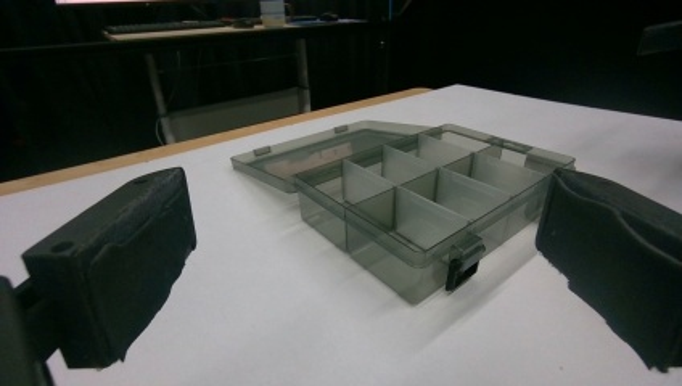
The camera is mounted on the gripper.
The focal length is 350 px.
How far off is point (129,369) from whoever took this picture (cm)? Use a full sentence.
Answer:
The distance between the lens and point (129,369) is 17.3 cm.
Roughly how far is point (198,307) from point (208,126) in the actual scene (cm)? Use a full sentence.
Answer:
distance from point (198,307) to point (208,126) is roughly 177.6 cm
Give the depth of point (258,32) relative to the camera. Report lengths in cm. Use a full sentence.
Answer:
The camera is separated from point (258,32) by 125.2 cm.
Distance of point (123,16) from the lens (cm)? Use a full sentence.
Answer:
In camera coordinates, point (123,16) has a depth of 141.2 cm.
